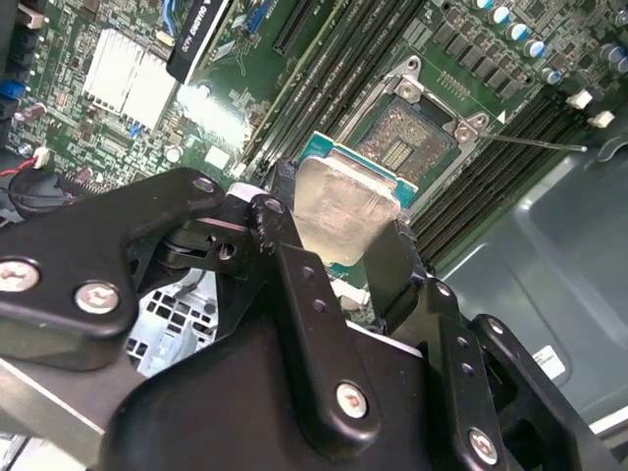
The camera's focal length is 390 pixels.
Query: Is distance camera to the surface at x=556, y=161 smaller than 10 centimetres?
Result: no
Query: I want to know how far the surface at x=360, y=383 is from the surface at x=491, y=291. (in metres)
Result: 0.215
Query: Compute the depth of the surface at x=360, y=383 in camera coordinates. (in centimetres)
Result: 6.6
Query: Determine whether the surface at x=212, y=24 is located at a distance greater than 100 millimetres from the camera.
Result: yes
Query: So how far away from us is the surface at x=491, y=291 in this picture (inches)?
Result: 9.9
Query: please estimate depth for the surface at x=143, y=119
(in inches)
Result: 9.2
